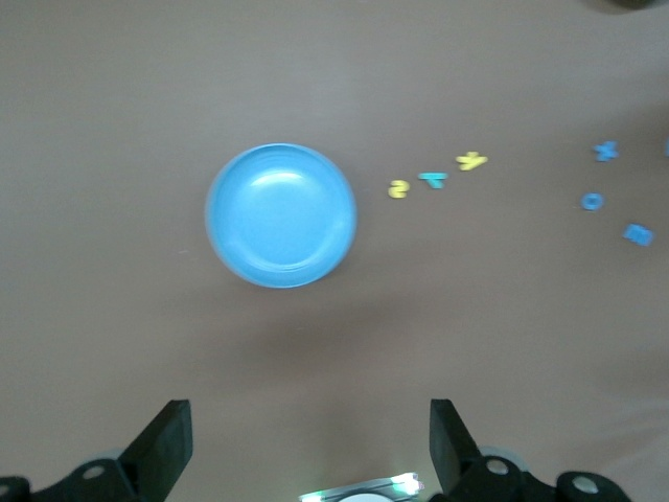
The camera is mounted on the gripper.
| planar TCP move to the blue plate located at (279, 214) (inches) | left: 2.8; up: 3.3 |
| axial distance tip to the blue plate (inches) | 16.2 |
